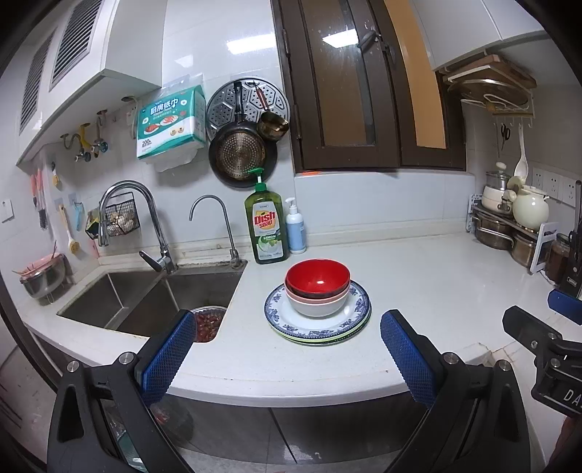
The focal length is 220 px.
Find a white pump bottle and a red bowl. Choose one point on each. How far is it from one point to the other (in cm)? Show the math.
White pump bottle: pixel (295, 227), depth: about 67.1 cm
Red bowl: pixel (317, 277), depth: about 43.8 cm
Difference in the image plane: about 12.3 cm
Depth difference = 67.1 - 43.8 = 23.3 cm
Distance = sqrt(difference in the image plane^2 + depth difference^2) = sqrt(12.3^2 + 23.3^2) = 26.3 cm
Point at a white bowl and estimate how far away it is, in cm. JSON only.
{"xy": [315, 307], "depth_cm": 36.9}
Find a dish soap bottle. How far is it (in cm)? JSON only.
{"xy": [267, 227], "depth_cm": 62.4}
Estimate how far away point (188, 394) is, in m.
0.281
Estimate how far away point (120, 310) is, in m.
0.811
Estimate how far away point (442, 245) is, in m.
0.632
